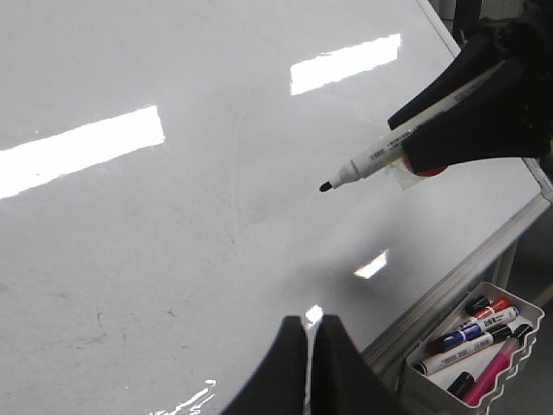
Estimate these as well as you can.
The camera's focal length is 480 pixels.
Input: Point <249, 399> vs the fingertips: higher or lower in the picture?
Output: lower
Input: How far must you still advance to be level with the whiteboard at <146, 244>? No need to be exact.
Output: ~0.15 m
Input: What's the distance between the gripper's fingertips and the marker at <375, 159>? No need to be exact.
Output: ~0.17 m
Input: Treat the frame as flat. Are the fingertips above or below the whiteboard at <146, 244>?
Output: below
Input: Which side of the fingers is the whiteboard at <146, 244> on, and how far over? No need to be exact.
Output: 0.09 m left
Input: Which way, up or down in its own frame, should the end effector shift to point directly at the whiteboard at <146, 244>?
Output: down
